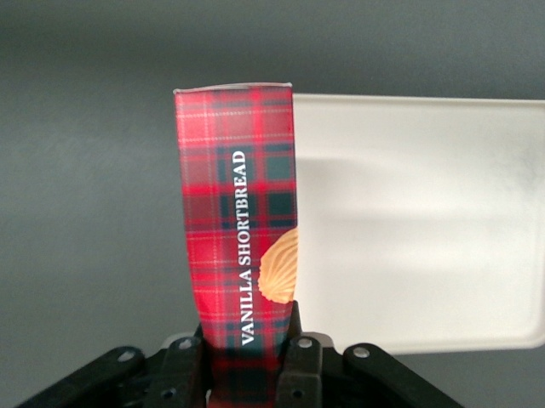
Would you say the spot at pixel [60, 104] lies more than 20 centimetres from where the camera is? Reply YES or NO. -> YES
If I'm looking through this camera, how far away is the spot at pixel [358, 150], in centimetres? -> It's 33.3 centimetres away.
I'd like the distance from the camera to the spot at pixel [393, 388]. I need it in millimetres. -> Close to 91 millimetres.
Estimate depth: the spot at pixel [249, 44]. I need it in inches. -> It's about 12.5 inches away.
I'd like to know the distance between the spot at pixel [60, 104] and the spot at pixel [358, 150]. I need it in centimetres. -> Roughly 29.0 centimetres.
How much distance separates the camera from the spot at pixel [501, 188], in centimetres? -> I'd say 34.9 centimetres.
